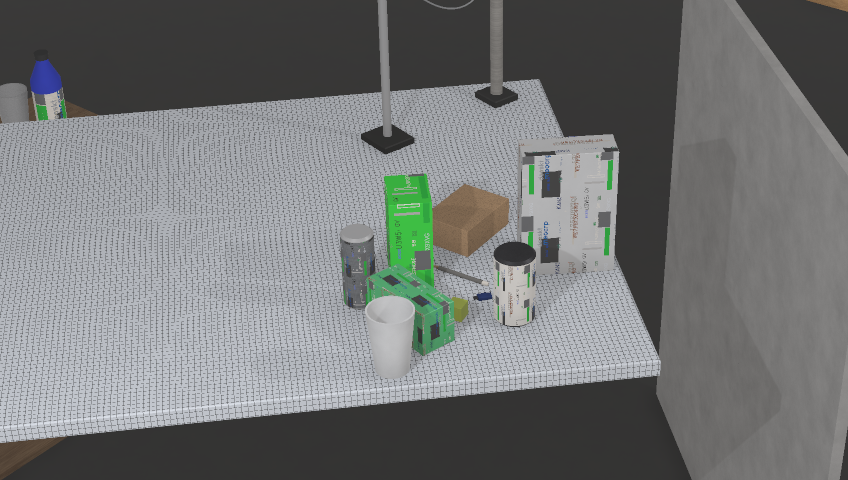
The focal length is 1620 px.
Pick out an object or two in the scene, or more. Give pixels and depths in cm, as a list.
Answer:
- pen (462, 275): 264.4 cm

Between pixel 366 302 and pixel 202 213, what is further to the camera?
pixel 202 213

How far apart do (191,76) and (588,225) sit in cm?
278.5

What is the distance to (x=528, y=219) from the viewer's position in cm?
259.0

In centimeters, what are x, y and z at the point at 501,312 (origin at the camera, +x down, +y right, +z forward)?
(11.3, 12.1, 251.9)

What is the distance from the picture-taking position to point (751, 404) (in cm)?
299.6

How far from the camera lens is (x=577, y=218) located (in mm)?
2596

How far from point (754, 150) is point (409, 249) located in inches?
26.70

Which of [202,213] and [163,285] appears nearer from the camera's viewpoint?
[163,285]

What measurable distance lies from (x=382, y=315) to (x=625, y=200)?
2.132 m

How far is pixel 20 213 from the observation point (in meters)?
2.851

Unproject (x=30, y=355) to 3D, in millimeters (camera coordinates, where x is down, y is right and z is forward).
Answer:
(178, -607, 2497)

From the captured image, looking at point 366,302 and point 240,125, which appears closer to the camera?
point 366,302

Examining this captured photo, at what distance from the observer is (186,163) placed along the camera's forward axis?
298.7cm

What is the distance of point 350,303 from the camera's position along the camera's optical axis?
8.441 ft

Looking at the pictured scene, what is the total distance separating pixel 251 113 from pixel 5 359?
843 millimetres

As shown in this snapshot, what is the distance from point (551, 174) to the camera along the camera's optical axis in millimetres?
2548

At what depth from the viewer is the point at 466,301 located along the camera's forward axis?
254.6 cm
